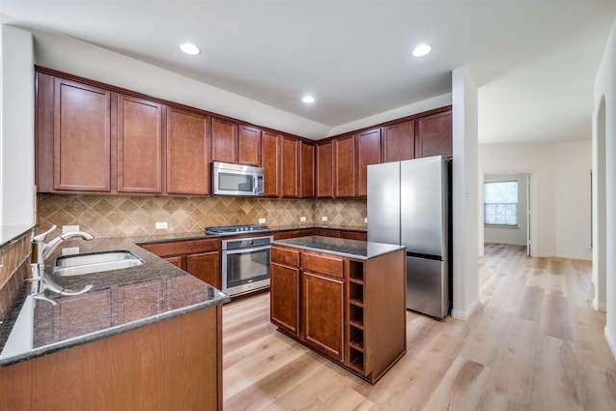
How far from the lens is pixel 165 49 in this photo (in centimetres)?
242

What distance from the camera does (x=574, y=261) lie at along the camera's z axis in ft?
18.6

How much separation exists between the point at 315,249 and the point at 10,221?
235 centimetres

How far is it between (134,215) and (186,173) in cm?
77

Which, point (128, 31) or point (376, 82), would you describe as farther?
point (376, 82)

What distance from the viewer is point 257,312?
118 inches

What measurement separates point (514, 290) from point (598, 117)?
7.86ft

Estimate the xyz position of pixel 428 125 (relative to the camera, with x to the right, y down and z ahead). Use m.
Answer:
(1.53, -1.02, 3.31)

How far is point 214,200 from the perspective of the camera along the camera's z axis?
377 centimetres

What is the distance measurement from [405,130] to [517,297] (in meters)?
2.70

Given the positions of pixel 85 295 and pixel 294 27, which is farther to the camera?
pixel 294 27

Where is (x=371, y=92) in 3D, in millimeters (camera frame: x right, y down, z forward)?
(812, -1451, 3345)

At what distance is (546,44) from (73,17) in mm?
4000

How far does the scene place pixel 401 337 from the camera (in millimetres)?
2123

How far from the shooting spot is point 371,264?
1795 mm

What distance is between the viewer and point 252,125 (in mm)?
3869

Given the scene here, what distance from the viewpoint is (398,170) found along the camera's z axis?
314cm

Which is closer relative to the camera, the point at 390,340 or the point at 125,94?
the point at 390,340

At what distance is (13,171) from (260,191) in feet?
7.91

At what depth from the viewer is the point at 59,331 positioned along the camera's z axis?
2.39ft

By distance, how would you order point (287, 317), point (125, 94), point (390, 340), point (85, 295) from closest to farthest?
point (85, 295) < point (390, 340) < point (287, 317) < point (125, 94)

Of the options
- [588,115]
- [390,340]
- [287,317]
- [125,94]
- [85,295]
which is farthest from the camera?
[588,115]

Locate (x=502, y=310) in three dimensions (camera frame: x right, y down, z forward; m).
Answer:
(2.28, 1.23, 3.05)
